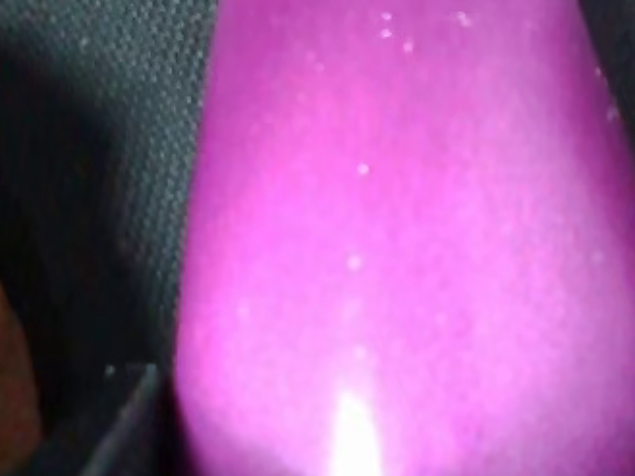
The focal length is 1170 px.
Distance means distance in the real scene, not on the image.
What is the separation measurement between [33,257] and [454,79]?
0.098 meters

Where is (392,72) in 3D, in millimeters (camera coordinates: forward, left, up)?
(101, -7, 14)

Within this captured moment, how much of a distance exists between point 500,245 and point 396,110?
15mm

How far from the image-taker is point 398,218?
0.097 meters

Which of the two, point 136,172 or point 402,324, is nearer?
point 402,324

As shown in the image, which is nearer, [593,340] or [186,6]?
[593,340]

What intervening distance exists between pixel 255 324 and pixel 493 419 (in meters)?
0.021

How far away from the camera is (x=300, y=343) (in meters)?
0.098

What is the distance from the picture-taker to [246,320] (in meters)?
0.101

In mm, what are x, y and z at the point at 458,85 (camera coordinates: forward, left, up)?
(101, -12, 13)

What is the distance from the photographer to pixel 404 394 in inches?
3.72

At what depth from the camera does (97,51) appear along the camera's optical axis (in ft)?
0.577

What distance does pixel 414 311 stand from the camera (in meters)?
0.096

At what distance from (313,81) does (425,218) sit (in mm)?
17

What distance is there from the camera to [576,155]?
0.339 feet

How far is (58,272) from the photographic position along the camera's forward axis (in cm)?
18.1

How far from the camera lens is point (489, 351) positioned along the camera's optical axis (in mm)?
95

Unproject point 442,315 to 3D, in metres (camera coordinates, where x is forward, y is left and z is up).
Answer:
(0.095, -0.010, -0.006)

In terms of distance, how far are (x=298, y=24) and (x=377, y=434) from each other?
37mm

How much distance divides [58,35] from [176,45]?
1.7 cm
